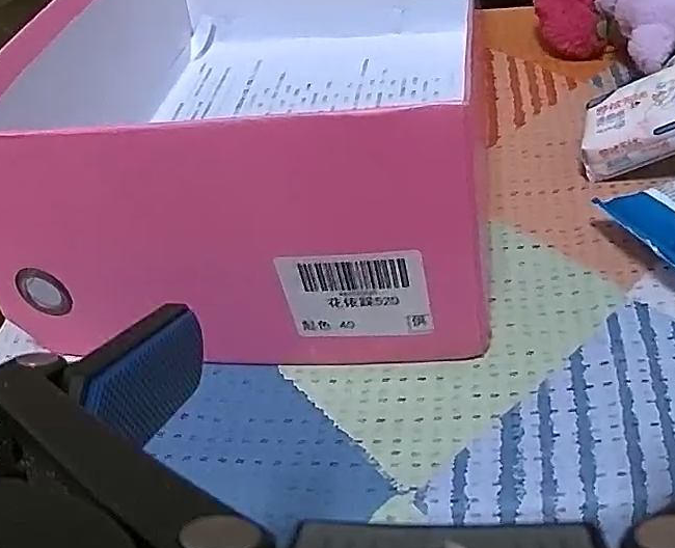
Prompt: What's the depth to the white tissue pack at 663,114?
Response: 12.6 in

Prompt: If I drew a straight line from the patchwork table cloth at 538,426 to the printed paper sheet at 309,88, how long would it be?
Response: 11.0 in

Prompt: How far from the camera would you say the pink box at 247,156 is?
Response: 9.3 in

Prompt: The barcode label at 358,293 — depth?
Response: 10.6 in

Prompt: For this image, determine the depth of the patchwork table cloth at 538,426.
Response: 10.3 in

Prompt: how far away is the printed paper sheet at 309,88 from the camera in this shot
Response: 18.4 in

